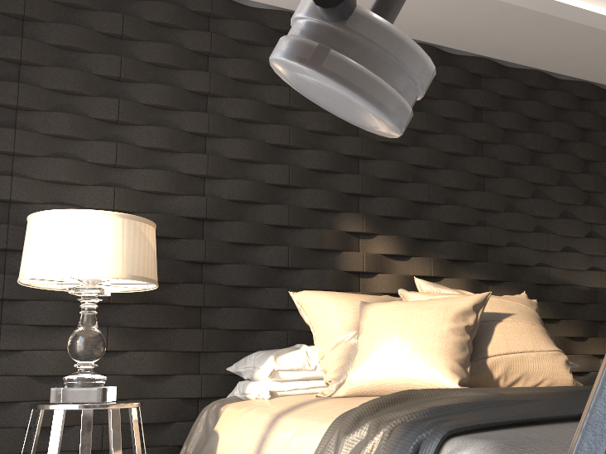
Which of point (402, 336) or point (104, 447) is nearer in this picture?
point (402, 336)

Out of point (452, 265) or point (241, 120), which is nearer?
point (241, 120)

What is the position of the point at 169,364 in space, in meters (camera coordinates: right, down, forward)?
(-0.57, 0.59, 3.16)

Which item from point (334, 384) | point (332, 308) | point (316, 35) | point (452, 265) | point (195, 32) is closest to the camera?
point (316, 35)

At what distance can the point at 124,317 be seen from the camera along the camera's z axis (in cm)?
315

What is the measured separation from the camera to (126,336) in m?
3.12

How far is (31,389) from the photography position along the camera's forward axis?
2.96 m

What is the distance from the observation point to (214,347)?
10.7ft

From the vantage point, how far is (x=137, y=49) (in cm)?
339

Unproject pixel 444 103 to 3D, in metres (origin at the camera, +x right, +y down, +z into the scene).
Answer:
(0.78, -0.68, 4.00)

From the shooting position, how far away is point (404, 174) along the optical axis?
380 centimetres

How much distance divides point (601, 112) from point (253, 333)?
8.80 feet

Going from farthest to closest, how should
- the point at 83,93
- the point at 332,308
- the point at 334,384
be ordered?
the point at 83,93 → the point at 332,308 → the point at 334,384

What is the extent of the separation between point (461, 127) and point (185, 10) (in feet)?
5.26

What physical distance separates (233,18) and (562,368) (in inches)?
87.8

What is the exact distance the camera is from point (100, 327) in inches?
121

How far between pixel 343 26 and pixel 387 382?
2253 mm

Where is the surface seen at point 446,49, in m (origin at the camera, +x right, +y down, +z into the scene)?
(0.83, -1.02, 4.18)

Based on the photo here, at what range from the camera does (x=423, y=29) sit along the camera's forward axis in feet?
12.7

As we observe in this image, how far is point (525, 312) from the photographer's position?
2.81 meters

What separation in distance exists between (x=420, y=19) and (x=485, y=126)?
727mm

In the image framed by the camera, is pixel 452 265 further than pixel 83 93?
Yes

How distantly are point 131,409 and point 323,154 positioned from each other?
158cm
